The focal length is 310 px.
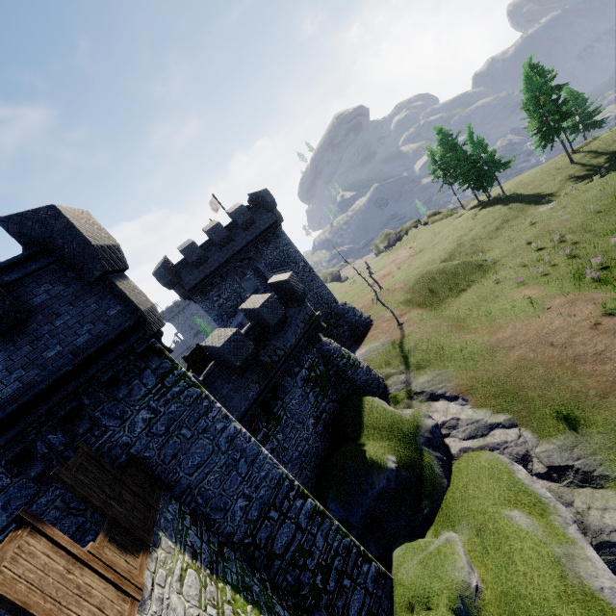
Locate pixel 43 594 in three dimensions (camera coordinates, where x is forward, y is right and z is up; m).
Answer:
(3.71, -3.18, -3.45)

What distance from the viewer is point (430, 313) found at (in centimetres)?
2498

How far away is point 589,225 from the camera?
23.9m

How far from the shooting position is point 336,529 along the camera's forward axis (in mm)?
10352

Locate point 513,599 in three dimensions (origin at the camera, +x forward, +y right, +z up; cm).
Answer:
(786, 524, -743)

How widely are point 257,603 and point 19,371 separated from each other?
289 inches

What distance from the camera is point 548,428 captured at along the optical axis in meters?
12.9

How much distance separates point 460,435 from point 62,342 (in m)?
16.2

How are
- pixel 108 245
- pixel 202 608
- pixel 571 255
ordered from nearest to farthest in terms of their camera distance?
pixel 202 608 < pixel 108 245 < pixel 571 255

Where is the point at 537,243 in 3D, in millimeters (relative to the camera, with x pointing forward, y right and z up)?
(25344, 18889, 5346)

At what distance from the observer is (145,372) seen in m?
8.08

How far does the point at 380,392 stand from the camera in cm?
1981

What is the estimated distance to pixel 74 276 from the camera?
730cm

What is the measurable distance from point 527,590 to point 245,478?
7737mm

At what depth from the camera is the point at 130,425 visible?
752 centimetres

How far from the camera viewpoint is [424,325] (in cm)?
2345

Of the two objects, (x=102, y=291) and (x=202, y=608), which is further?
(x=102, y=291)

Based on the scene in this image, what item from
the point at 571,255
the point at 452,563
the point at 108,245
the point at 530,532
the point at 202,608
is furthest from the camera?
the point at 571,255

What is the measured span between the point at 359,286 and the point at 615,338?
4106 centimetres

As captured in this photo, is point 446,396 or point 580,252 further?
point 580,252

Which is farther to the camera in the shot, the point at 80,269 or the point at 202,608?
the point at 80,269

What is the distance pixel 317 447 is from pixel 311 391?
119 inches

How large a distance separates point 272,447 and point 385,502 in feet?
19.0
